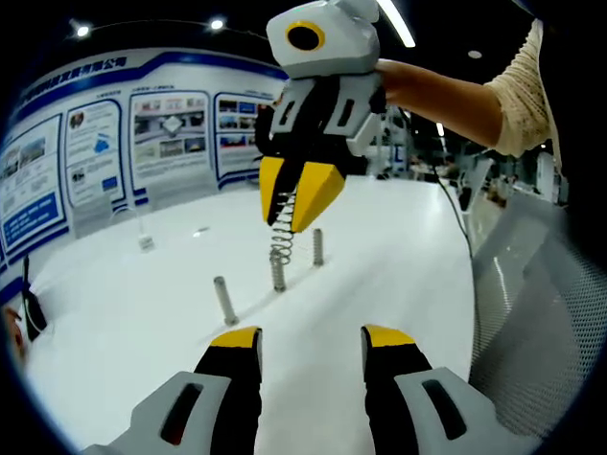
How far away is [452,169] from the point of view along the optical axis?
3317 millimetres

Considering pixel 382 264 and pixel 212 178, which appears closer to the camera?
pixel 382 264

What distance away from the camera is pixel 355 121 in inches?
4.52

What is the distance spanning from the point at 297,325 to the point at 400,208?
0.579m

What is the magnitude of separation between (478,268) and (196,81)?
262.3cm

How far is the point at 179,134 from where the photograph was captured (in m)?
1.677

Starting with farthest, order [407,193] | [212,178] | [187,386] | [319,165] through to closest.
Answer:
[212,178]
[407,193]
[319,165]
[187,386]

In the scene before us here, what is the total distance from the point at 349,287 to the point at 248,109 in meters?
2.625

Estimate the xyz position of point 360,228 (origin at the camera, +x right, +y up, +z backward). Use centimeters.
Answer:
(13.3, -0.2, -46.6)

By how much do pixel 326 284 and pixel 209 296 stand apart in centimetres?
16.0

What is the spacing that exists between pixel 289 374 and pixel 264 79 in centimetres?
302.5

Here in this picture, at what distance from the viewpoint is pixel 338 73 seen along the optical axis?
0.121 m

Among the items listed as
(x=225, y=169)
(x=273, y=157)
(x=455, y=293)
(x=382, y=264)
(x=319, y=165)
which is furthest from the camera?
(x=225, y=169)

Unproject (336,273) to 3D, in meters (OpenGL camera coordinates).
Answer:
(0.048, -0.067, -0.291)

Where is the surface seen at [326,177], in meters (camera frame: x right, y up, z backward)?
(0.013, 0.029, -0.116)

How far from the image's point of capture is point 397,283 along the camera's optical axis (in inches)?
10.02

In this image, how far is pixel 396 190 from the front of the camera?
3.249 ft

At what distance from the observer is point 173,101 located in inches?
58.39

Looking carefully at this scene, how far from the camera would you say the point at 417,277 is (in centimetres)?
26.1

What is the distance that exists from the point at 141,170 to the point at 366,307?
85.49 inches

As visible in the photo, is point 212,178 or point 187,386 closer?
point 187,386

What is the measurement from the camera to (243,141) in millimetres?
2283
